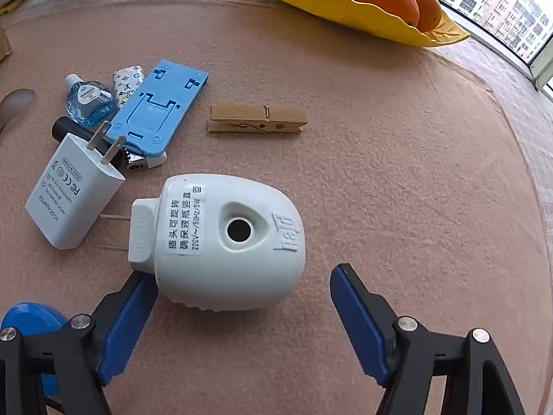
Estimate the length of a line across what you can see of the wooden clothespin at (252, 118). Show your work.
Physical span ≈ 6.0 cm
Endpoints: (208, 118), (307, 118)
Span in pixels = 307 - 208 = 99 px
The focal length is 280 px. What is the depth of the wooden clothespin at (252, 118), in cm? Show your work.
Distance from the camera = focal length · physical span / span in pixels = 280 · 6.0 / 99 = 17.0 cm
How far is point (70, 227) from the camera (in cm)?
11.2
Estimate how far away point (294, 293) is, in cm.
13.2
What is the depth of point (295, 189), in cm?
15.6
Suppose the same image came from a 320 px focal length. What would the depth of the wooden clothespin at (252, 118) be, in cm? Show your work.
Distance from the camera = focal length · physical span / span in pixels = 320 · 6.0 / 99 = 19.4 cm
